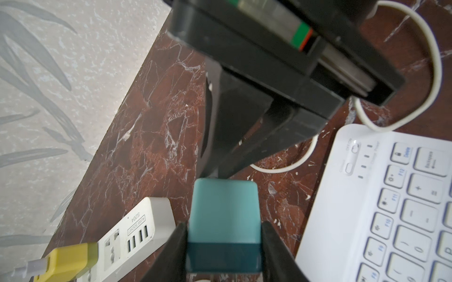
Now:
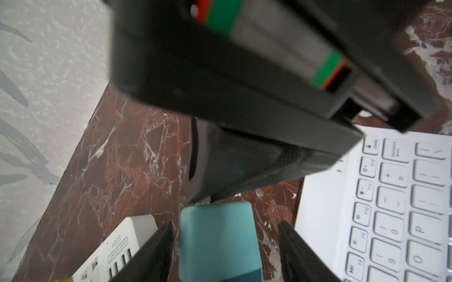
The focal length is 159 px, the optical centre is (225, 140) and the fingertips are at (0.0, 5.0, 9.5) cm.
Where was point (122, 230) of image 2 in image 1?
[141, 208]
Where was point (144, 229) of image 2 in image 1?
[160, 210]
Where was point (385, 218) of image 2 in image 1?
[408, 233]
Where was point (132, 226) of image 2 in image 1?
[150, 205]
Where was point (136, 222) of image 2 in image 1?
[153, 202]
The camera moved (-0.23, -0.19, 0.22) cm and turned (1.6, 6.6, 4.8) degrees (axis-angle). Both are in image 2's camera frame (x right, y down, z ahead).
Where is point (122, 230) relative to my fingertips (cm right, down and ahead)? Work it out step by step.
Match in image 1: (141, 208)
Lens distortion: small
Without the rotation = (141, 208) rotated by (-1.6, -6.6, -4.8) degrees = (121, 227)
Disparity in y = 227 − 230 = -3 px, too small to triangulate
Depth ≈ 17.8 cm
Right of the camera ≈ -11.5 cm
Down from the camera ≈ 9.5 cm
Offset = (right, down, depth) − fingertips = (-11.5, 9.5, 17.8) − (0.0, 5.0, 9.5) = (-11.5, 4.5, 8.3) cm
Between the fingers? no
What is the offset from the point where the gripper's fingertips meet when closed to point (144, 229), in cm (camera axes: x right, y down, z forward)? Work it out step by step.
Match in image 1: (160, 210)
Lens distortion: small
Without the rotation = (160, 210) rotated by (-1.6, -6.6, -4.8) degrees = (143, 226)
Disparity in y = 226 − 229 = -3 px, too small to triangulate
Depth ≈ 18.0 cm
Right of the camera ≈ -9.2 cm
Down from the camera ≈ 9.5 cm
Offset = (right, down, depth) − fingertips = (-9.2, 9.5, 18.0) − (0.0, 5.0, 9.5) = (-9.2, 4.5, 8.5) cm
Between the fingers? no
